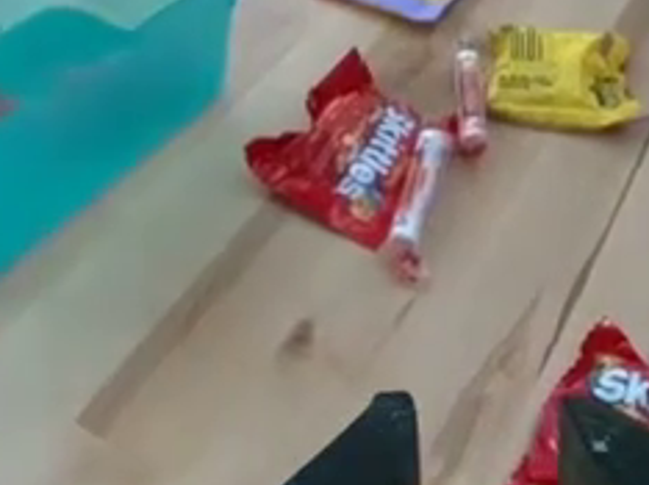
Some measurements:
As a shutter curtain closes across the frame starting from the left, which is hidden last, the red packet at (331, 167) or the yellow packet at (558, 87)? Answer: The yellow packet
To stack the yellow packet at (558, 87) on top of the red packet at (331, 167), which way across the picture must the yellow packet at (558, 87) be moved, right or left? Answer: Left
